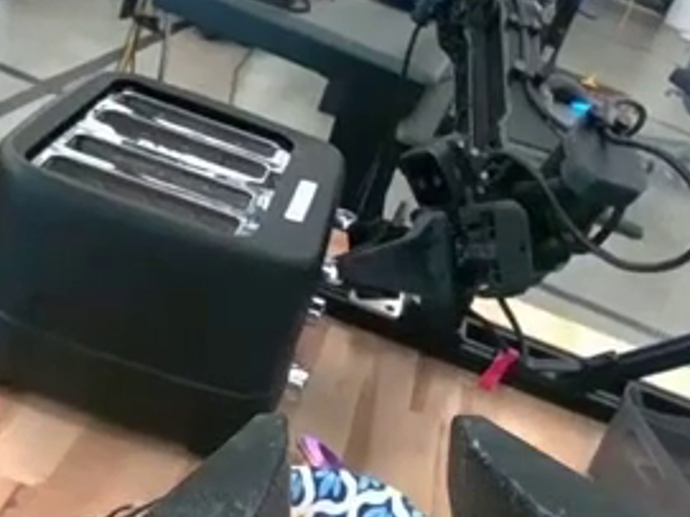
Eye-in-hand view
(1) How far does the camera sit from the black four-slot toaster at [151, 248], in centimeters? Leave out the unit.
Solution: 49.4
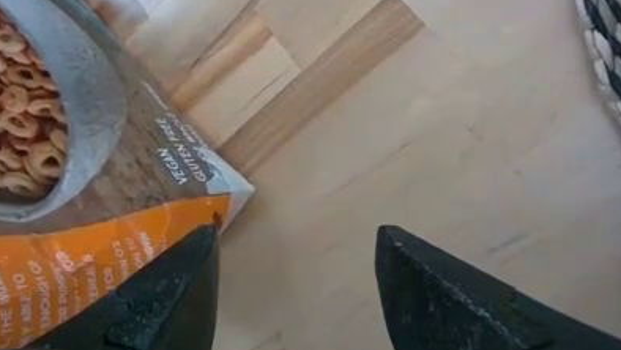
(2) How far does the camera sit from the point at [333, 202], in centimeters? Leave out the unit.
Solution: 22.8
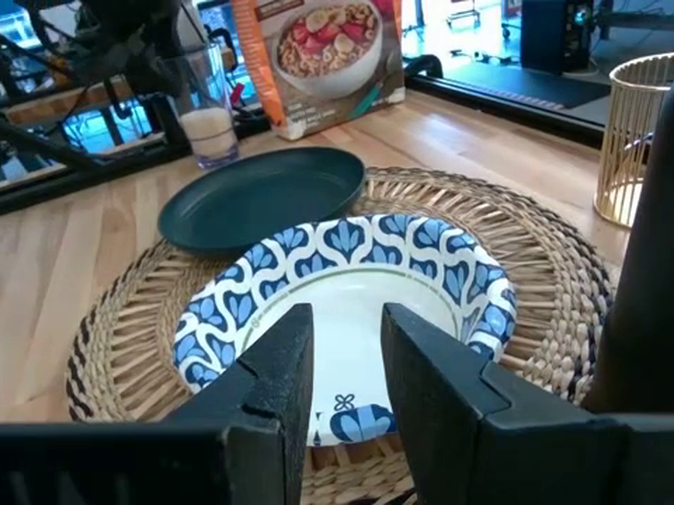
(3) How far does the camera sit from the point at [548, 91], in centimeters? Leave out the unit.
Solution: 251.1
